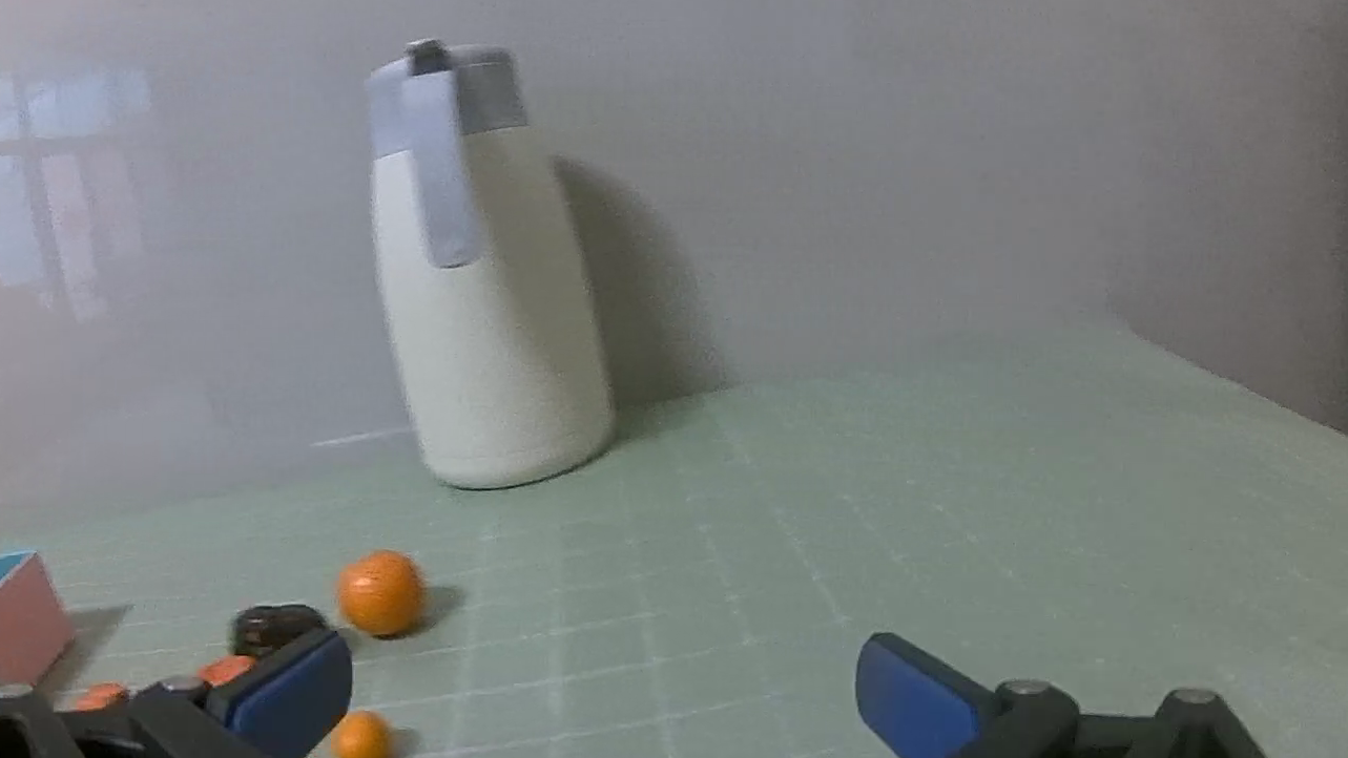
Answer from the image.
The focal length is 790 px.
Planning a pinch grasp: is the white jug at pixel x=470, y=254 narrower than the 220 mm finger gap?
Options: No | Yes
Yes
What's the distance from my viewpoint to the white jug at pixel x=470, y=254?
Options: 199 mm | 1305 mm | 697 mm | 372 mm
372 mm
